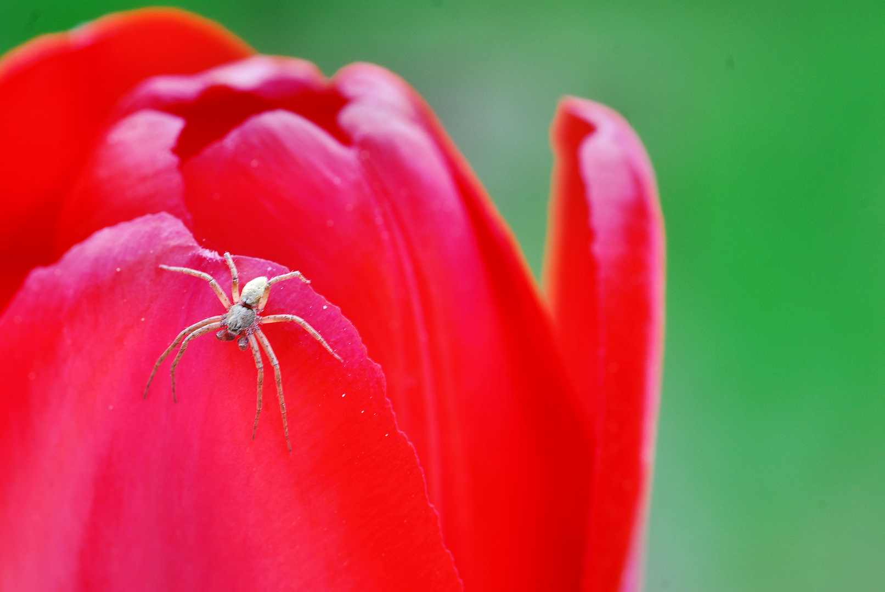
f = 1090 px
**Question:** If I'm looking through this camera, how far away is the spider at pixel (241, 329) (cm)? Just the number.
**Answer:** 7.6

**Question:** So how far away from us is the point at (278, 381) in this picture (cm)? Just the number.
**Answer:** 7.5

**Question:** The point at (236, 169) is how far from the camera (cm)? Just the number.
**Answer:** 8.7

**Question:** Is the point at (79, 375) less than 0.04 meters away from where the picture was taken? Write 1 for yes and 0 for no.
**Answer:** 0

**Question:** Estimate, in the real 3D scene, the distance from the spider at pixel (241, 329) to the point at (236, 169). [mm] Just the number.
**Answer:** 17

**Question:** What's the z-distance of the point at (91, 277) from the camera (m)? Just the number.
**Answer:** 0.079

